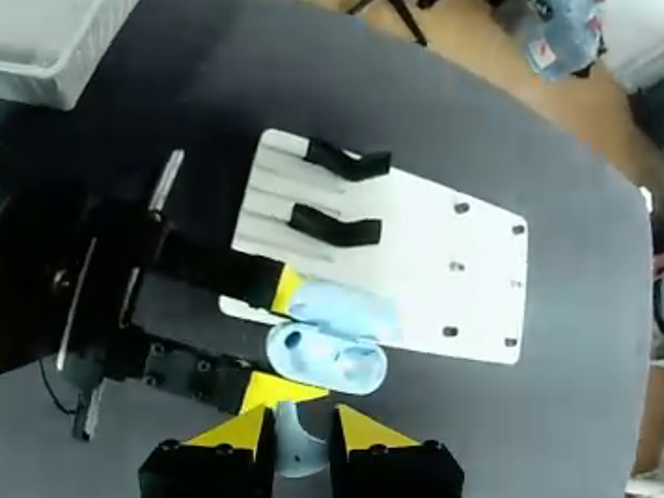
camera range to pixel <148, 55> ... 12.2 inches
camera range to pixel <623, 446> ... 17.0 inches
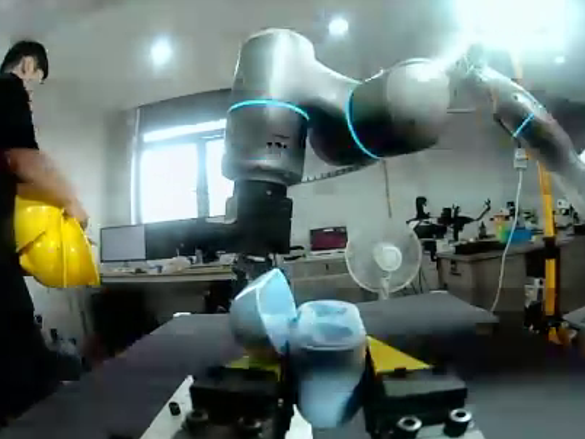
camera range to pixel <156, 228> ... 102.0 inches
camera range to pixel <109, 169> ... 114.7 inches
